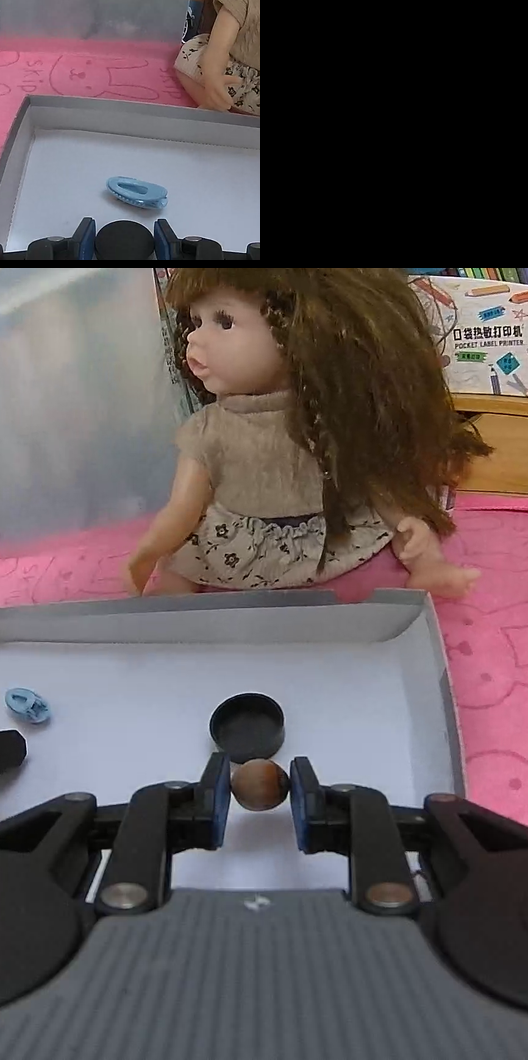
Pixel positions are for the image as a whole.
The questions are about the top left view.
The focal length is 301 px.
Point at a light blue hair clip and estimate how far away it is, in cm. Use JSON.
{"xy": [136, 195], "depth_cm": 18.4}
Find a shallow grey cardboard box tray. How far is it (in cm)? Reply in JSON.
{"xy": [8, 158], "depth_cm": 17.1}
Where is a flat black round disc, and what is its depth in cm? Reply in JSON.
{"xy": [124, 245], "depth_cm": 15.7}
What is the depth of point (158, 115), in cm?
21.9
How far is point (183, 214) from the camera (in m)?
0.191
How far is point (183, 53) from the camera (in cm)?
27.5
